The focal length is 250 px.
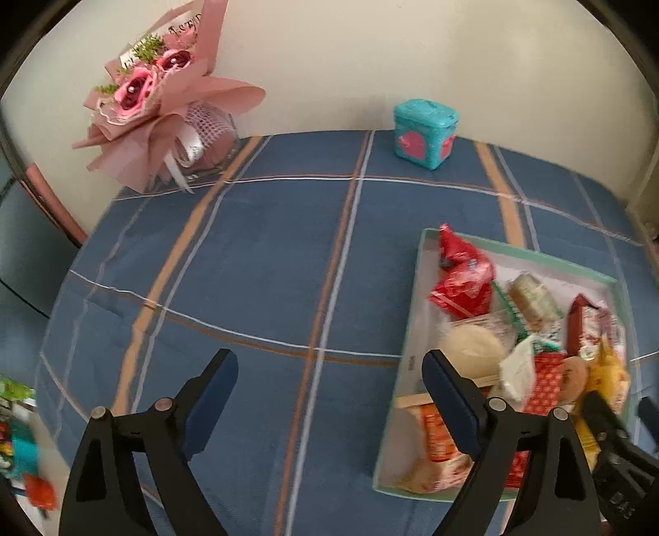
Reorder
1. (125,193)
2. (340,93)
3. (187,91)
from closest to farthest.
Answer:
(187,91) → (340,93) → (125,193)

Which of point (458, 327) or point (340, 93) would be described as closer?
point (458, 327)

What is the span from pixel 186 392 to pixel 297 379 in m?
0.140

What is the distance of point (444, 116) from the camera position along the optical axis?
25.3cm

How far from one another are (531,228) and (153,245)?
0.535 m

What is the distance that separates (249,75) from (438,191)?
390mm

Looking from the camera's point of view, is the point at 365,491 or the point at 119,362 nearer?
the point at 365,491

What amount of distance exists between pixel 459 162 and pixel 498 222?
130mm

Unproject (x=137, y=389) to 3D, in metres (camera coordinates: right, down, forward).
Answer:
(-0.217, 0.121, 0.208)

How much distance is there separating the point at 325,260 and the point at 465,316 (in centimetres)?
14.6

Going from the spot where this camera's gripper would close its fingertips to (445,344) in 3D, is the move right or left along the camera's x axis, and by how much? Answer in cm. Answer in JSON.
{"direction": "right", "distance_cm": 8.2}

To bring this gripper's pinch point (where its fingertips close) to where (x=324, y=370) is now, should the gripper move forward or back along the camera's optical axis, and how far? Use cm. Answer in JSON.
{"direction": "forward", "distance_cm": 7.4}

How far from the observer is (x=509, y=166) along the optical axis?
12.01 inches

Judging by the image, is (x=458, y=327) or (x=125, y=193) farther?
(x=125, y=193)

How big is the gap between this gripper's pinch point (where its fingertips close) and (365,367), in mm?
84

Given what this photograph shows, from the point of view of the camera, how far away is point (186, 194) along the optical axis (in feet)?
1.225

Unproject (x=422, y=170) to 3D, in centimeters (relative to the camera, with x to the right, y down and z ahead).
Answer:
(13.2, -15.8, 31.3)

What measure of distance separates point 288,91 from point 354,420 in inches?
19.47

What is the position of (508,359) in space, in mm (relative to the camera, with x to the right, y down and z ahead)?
(93, 39, 103)

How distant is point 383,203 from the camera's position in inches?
11.19

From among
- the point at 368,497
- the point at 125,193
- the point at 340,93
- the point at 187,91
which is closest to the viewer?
the point at 368,497

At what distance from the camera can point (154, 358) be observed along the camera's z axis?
8.90 inches

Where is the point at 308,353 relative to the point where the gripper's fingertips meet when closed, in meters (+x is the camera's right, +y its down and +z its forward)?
(-0.017, 0.026, 0.083)

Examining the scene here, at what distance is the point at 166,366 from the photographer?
0.221 m

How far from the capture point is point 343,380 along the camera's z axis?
0.198 metres

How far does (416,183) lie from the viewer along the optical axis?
299mm

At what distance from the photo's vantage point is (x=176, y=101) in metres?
0.200
